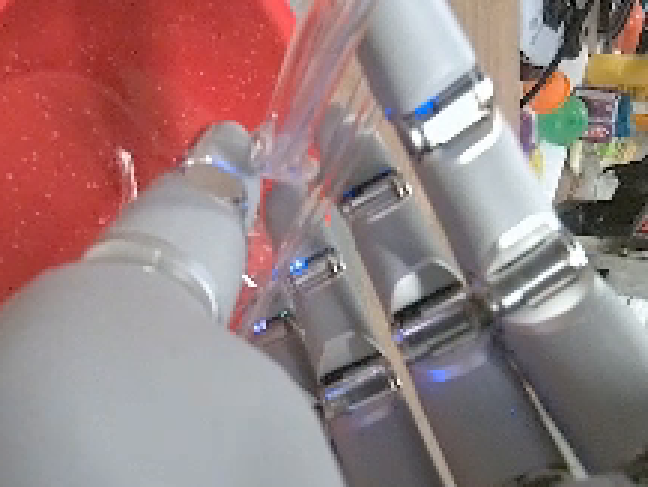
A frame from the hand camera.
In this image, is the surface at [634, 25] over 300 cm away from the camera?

no

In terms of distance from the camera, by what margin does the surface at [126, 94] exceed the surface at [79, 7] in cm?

3.4 cm

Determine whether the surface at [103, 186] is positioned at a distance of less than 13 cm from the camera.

no

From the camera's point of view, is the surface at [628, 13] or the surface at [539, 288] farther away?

the surface at [628, 13]

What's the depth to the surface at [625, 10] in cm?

139.8 cm

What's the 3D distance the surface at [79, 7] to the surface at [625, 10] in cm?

140.2 cm

